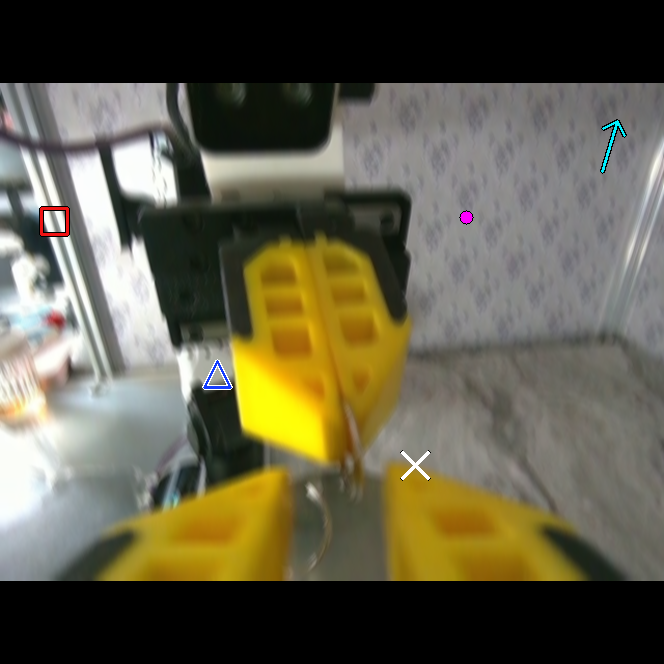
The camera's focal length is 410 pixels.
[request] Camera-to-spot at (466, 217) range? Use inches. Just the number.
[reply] 28.6
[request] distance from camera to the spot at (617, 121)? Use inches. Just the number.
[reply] 27.2
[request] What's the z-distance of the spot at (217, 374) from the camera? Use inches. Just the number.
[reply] 17.1
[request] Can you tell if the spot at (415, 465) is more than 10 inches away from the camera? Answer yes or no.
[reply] Yes
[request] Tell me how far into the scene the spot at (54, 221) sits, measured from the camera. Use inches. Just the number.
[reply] 24.5
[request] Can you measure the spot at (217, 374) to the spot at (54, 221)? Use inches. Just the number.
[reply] 16.5
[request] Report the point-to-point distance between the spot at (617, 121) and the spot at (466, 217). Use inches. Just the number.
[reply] 11.7
